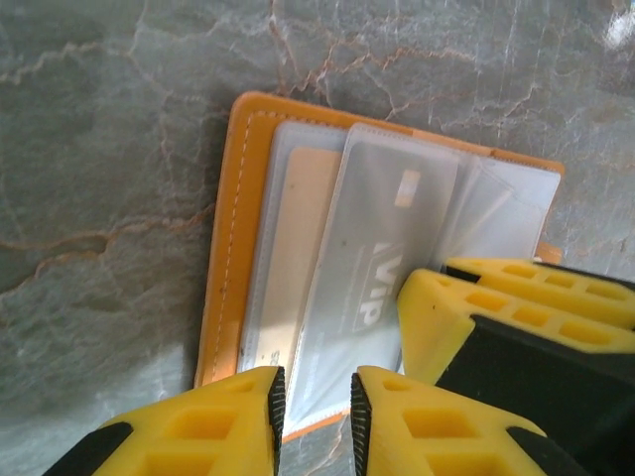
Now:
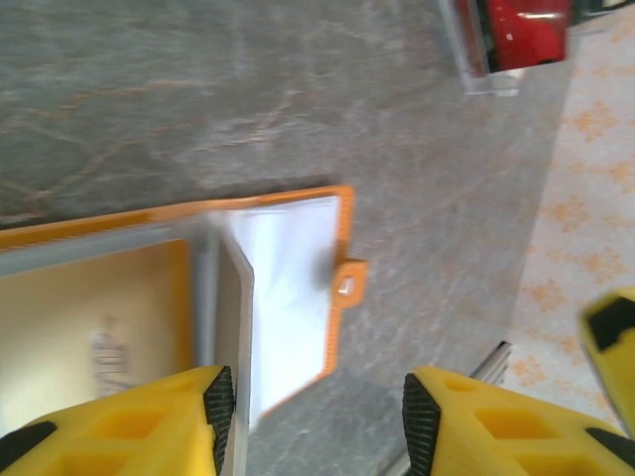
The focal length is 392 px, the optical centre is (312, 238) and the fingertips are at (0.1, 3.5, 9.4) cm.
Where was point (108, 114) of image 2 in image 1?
[413, 72]
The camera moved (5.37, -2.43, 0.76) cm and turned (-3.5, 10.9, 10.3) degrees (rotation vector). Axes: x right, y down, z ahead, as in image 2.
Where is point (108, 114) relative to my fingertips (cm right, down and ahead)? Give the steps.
Match in image 1: (413, 72)
Lens distortion: small
With the camera's turn undone = (413, 72) rotated by (3.5, -10.9, -10.3) degrees = (305, 38)
Parallax in x = 305 - 108 = 197 px
Pixels from centre = 305 - 312 = -7 px
Depth = (focal length * move right - pixels from centre * move ahead) / parallax = (392 * 5.37 - (-7) * 0.76) / 197 = (2105.04 - (-5.32)) / 197 = 2110.36 / 197 = 10.7 cm
Right of the camera = (x - centre x) * depth / focal length = (108 - 312) * 10.7 / 392 = -5.6 cm
Down from the camera = (y - centre y) * depth / focal length = (114 - 238) * 10.7 / 392 = -3.4 cm
Offset = (right, down, depth) - fingertips = (-5.6, -3.4, 10.7) - (0.1, 3.5, 9.4) = (-5.7, -6.9, 1.3) cm
Is that point where the fingertips would close? no
